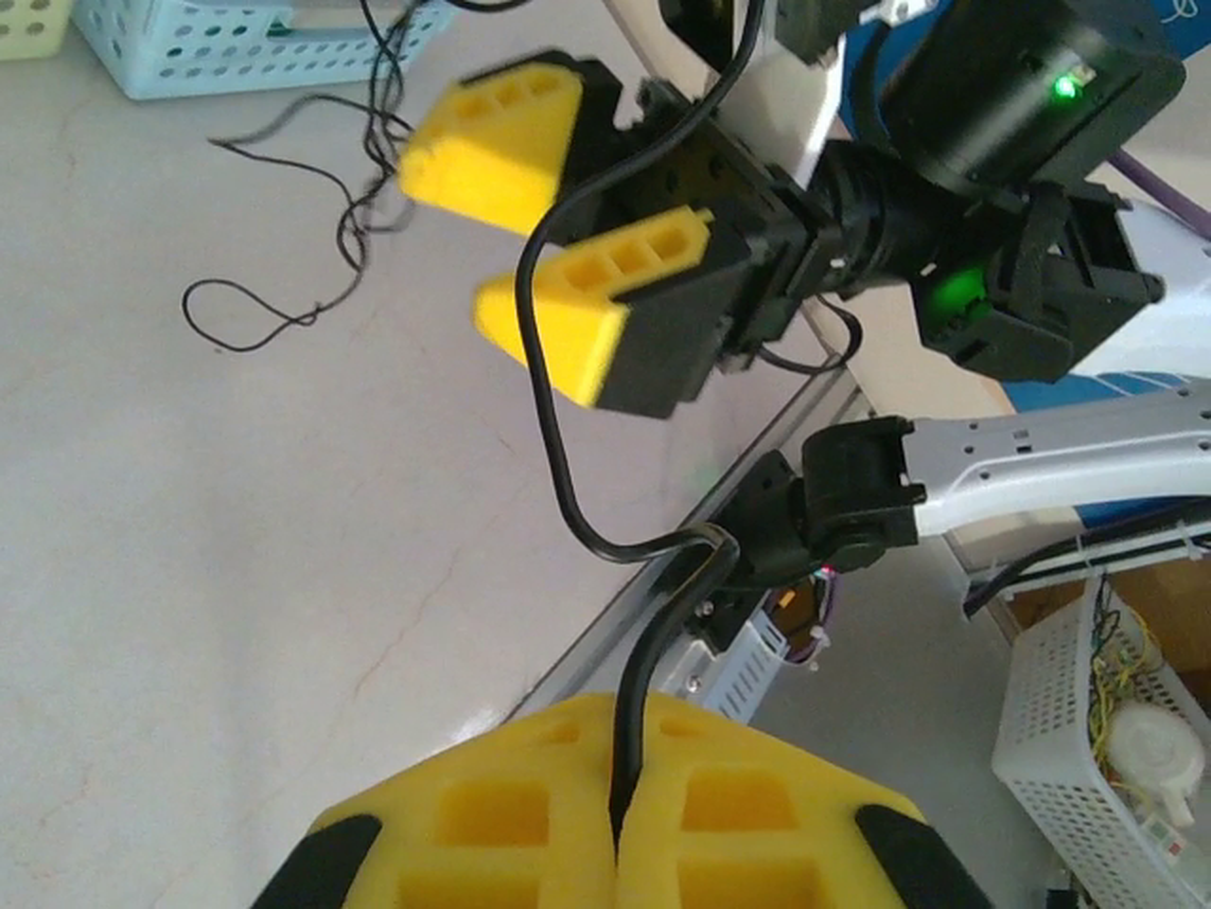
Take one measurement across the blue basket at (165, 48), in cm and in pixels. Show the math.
Physical span ≈ 14.8 cm
Opposite edges: (93, 50), (375, 50)
Span in the image = 375 - 93 = 282 px
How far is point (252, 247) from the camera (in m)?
0.393
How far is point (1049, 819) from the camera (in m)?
0.679
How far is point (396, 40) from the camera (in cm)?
45.0
